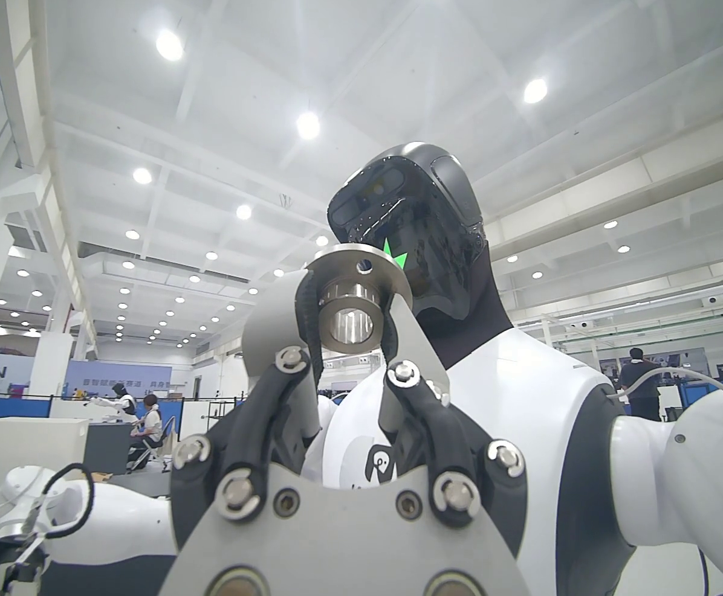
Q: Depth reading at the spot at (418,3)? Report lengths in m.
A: Approximately 2.56m.
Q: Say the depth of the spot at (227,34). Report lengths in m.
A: Approximately 2.84m.
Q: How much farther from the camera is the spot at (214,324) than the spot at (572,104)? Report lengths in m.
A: Approximately 3.80m.
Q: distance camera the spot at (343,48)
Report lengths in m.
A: Approximately 2.95m.
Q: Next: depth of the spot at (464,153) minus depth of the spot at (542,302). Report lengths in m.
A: Approximately -1.83m.
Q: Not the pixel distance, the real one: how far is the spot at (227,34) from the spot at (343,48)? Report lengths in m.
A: Approximately 1.23m.
